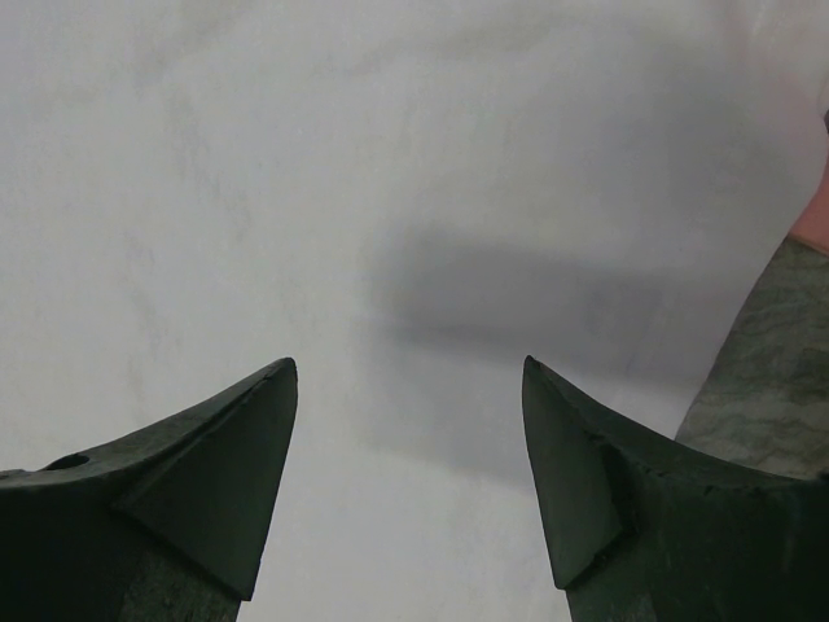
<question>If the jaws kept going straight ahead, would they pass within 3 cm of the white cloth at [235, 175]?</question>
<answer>No.</answer>
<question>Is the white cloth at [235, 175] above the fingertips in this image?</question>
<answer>Yes.</answer>
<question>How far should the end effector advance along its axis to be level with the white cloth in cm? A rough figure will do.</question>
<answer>About 6 cm.</answer>
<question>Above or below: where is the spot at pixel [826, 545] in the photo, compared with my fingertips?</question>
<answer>Below.</answer>
